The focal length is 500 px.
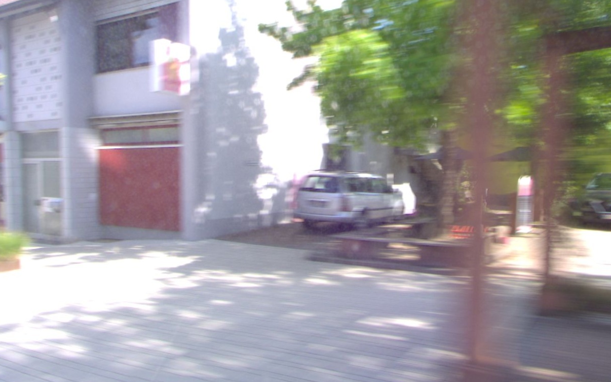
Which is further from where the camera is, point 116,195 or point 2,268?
point 116,195

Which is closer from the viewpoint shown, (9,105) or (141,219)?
(141,219)

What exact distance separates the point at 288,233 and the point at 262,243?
62.3 inches

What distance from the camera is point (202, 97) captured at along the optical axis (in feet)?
39.6

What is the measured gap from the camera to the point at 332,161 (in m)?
17.3

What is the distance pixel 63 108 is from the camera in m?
13.3

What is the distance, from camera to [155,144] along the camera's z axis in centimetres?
1241

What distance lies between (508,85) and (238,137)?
343 inches

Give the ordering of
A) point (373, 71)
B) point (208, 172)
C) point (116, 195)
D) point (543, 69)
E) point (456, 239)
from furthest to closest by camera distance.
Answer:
point (116, 195) > point (208, 172) > point (456, 239) > point (543, 69) > point (373, 71)

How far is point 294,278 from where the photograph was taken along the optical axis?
24.3 ft

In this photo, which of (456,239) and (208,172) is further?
(208,172)

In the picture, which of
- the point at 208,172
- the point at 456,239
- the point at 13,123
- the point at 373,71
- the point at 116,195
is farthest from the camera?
the point at 13,123

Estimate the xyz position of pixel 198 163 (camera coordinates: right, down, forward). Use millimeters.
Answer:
(-2502, -628, 12022)

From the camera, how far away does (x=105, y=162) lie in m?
13.3

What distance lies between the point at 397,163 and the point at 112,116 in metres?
11.0

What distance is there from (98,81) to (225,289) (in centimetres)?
869

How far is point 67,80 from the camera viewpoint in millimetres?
13403

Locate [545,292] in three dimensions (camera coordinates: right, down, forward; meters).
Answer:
(2.82, 1.15, 5.64)

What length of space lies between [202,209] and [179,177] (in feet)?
3.49

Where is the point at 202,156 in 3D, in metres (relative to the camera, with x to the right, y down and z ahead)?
(-2.44, -0.78, 12.09)

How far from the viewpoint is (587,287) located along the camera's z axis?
20.7 ft

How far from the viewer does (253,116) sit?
13.7m

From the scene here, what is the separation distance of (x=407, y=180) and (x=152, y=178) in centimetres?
1007
